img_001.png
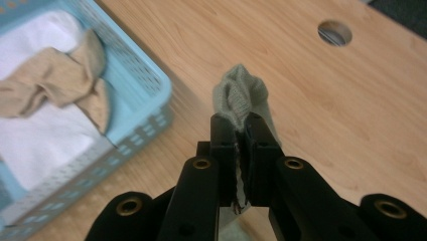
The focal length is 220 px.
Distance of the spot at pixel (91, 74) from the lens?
Approx. 0.249 m.
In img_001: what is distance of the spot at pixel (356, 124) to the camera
Approx. 0.260 m.
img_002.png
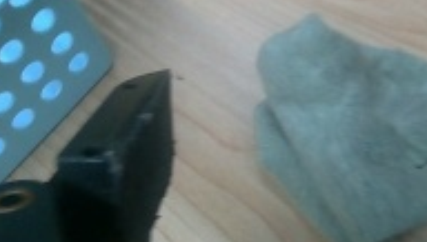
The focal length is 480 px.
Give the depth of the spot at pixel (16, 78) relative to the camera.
Approx. 0.176 m.
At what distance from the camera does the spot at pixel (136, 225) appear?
Approx. 0.081 m.
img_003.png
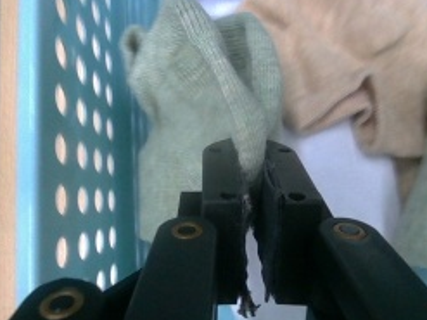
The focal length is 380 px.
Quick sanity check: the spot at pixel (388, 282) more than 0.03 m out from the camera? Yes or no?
Yes.
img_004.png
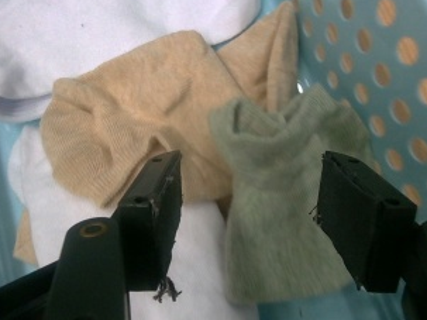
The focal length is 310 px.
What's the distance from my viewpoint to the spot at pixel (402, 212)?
Approx. 0.067 m.
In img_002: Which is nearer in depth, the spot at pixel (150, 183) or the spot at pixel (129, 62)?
The spot at pixel (150, 183).
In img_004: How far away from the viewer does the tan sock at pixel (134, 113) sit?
Approx. 0.149 m.
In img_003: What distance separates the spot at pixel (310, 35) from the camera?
Approx. 0.167 m.
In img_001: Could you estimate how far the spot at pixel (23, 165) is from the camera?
Approx. 0.204 m.
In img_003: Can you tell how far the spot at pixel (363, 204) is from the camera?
Approx. 0.158 m.
